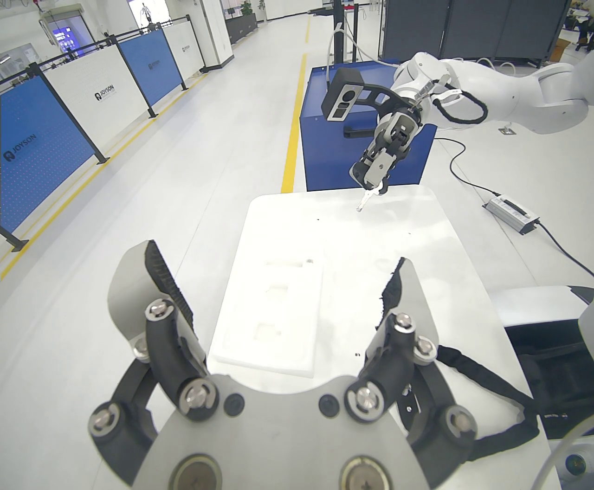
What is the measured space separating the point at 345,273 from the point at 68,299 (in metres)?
1.867

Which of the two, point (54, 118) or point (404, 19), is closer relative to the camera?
point (54, 118)

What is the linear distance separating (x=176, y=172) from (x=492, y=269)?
2.678 metres

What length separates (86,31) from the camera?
11.732 ft

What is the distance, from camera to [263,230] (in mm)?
686

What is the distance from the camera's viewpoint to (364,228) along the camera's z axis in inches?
24.79

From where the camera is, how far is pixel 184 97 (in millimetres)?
4165

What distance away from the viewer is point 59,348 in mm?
1202

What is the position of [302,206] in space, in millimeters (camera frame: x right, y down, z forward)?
(59, -140, 732)

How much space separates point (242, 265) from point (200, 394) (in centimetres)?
53.1

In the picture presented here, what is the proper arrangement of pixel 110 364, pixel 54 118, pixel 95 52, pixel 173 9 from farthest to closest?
pixel 173 9
pixel 95 52
pixel 54 118
pixel 110 364

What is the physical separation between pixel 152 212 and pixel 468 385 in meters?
2.200

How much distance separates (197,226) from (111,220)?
930 mm

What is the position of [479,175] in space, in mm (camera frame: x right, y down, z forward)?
(1457, -549, 1576)

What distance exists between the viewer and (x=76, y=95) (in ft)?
7.903

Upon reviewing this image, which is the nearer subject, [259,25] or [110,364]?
[110,364]

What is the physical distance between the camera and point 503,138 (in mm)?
1836

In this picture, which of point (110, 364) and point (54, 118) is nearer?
point (110, 364)

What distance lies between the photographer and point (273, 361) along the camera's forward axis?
40.5 centimetres

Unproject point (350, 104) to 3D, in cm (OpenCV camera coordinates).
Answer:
(9.8, -21.3, 32.1)

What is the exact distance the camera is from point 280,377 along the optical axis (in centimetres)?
41.9

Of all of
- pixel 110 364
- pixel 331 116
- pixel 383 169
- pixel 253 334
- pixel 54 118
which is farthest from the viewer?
pixel 54 118

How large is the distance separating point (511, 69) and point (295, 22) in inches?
233.27
